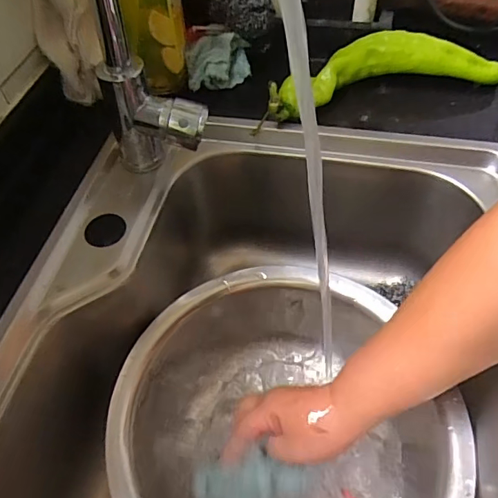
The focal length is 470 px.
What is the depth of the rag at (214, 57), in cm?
56.3
